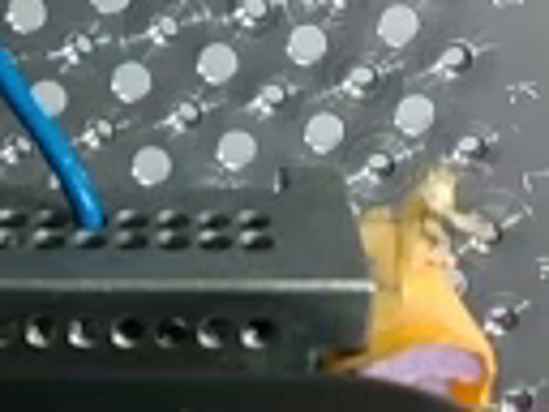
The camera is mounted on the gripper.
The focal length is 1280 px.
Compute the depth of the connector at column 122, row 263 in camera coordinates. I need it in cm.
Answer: 11.8 cm.
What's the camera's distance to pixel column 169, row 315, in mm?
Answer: 117 mm.
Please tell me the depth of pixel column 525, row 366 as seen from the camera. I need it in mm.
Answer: 302 mm.
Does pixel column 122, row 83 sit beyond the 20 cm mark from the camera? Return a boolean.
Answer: True
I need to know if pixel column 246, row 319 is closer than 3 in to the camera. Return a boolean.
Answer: False
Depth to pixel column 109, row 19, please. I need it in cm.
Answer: 28.5 cm.
